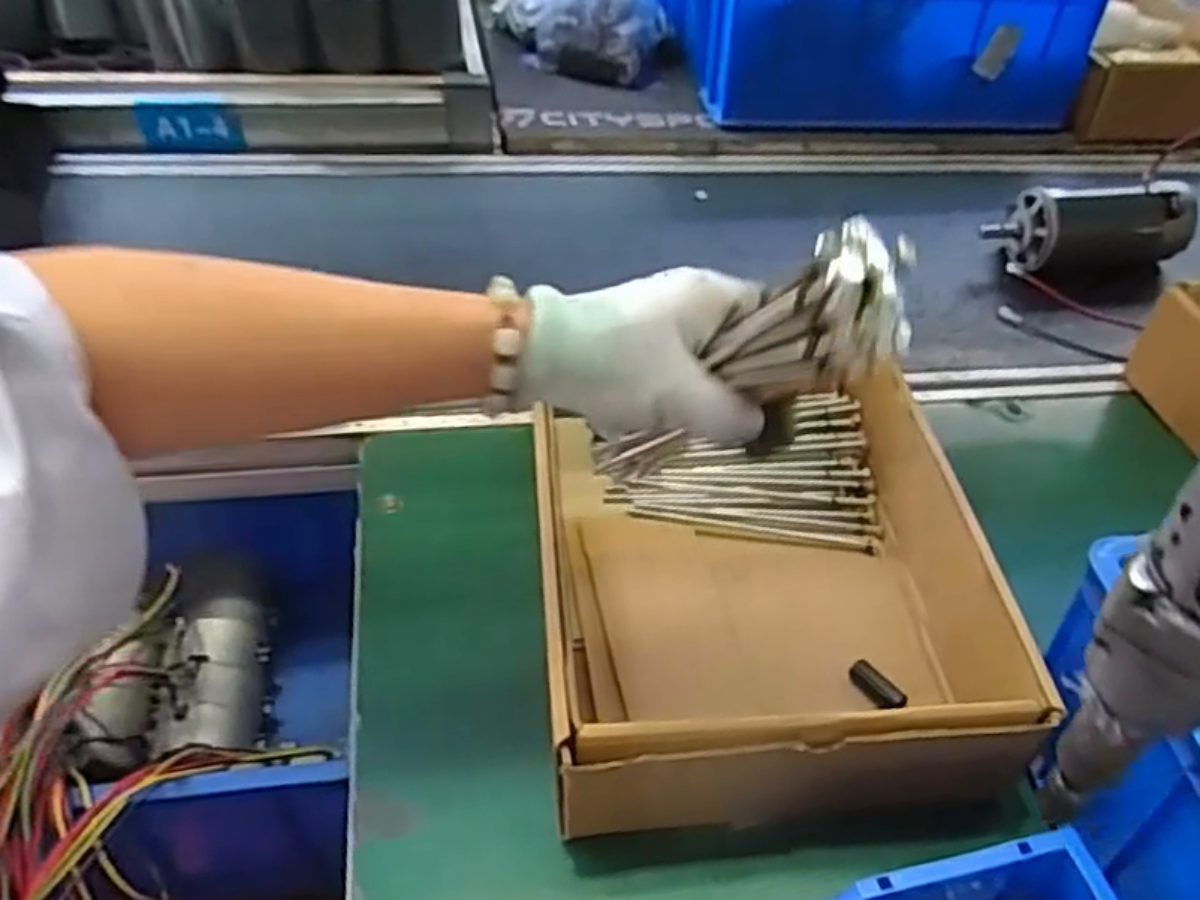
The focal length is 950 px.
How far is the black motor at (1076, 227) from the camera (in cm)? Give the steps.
Edges: (979, 234), (1198, 223)
Physical size ≈ 23.4 cm
Size in pixels = √((1198 − 979)² + (234 − 223)²) = 219 px
Depth = focal length × physical size / size in pixels = 950 × 23.4 / 219 = 101.5 cm
